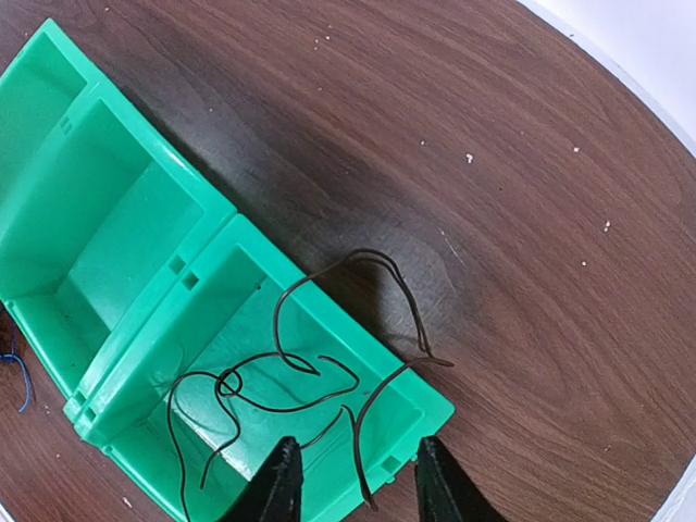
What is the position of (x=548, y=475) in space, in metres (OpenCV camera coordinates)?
(0.136, 0.151, 0.201)

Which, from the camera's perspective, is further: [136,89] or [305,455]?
[136,89]

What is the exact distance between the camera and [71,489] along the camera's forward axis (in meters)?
0.206

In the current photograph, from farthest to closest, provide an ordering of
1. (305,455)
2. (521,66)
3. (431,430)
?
1. (521,66)
2. (305,455)
3. (431,430)

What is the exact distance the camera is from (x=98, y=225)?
22.1cm

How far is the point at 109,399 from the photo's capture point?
136 mm

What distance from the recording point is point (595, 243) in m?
0.218

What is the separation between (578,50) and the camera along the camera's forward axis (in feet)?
0.777

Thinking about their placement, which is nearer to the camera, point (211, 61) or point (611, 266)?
point (611, 266)

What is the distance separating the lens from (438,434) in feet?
0.681

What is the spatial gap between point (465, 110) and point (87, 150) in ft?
0.793

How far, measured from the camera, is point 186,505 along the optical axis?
0.553 feet

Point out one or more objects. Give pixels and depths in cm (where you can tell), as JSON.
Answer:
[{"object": "green plastic end bin", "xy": [315, 293], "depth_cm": 14.0}, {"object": "thin dark wire", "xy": [285, 410]}]

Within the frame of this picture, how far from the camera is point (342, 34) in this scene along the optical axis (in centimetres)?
24.0

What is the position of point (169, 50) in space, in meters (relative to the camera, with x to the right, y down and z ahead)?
(-0.151, -0.171, 0.244)

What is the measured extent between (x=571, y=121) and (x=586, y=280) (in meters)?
0.117

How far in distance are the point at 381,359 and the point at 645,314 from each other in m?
0.218
